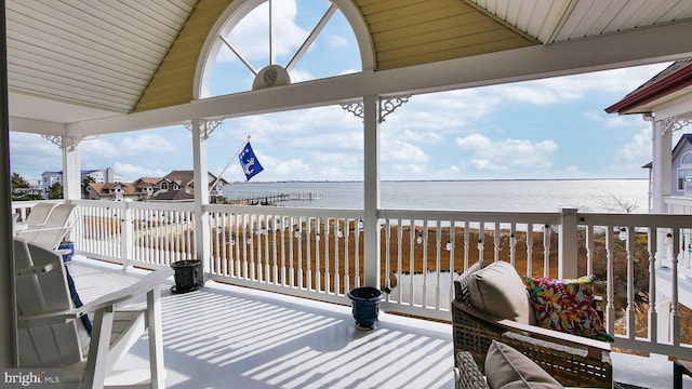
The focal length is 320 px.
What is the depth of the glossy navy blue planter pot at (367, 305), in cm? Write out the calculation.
Endpoints: (365, 286), (365, 330)
Actual span: about 38.3 cm
Span in pixels = 330 - 286 = 44 px
Distance = focal length * actual span / span in pixels = 320 * 38.3 / 44 = 278.5 cm
